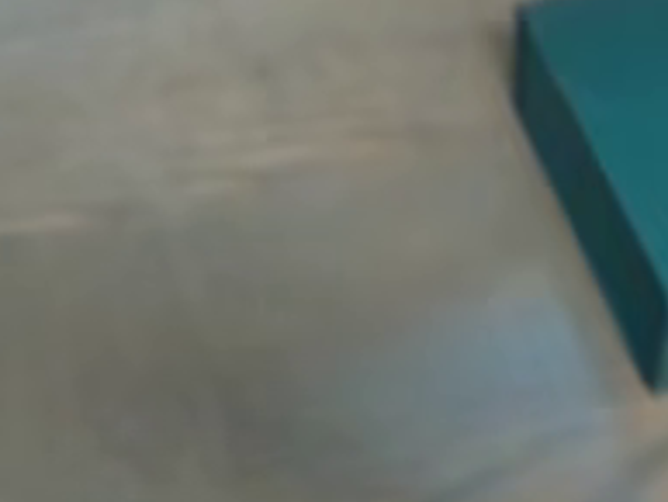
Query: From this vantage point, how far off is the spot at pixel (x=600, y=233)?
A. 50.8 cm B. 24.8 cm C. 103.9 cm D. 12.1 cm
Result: A.
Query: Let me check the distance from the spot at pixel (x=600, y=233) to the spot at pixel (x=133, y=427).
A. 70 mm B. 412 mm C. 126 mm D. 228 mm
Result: D.
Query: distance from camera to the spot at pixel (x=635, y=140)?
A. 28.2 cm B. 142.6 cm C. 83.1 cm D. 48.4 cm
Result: D.
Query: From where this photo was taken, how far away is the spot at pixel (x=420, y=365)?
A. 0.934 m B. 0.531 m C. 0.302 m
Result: B.
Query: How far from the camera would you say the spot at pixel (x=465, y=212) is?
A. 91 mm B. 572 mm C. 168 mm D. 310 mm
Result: B.
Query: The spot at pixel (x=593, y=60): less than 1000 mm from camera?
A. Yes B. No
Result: A.
